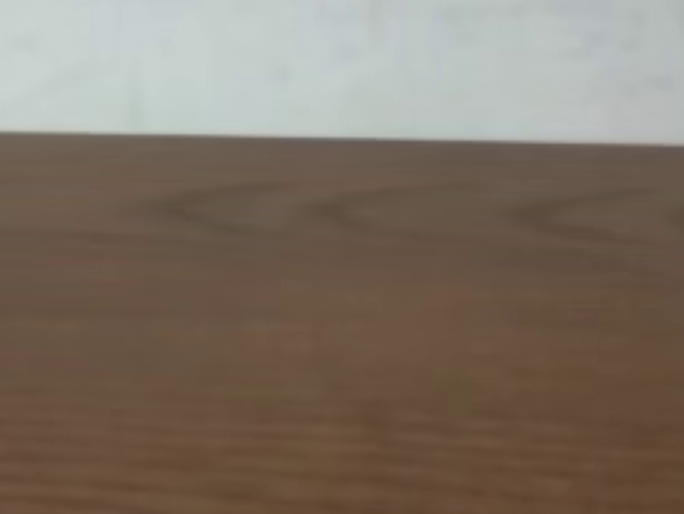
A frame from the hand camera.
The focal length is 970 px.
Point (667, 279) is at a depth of 49.5 centimeters.
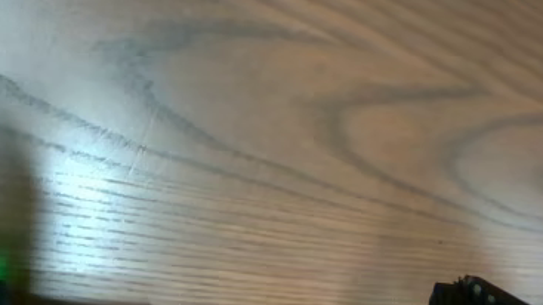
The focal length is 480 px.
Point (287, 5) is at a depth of 21.7 centimeters.
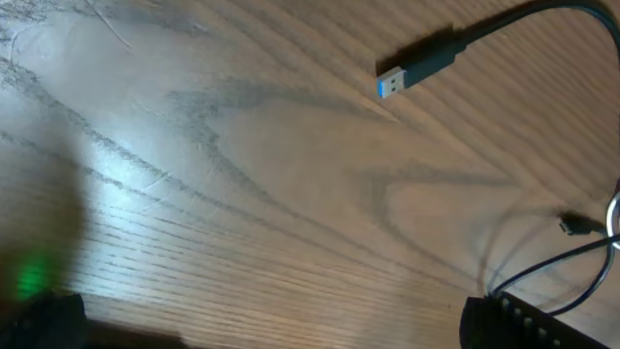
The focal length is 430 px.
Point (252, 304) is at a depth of 27.7 centimeters.
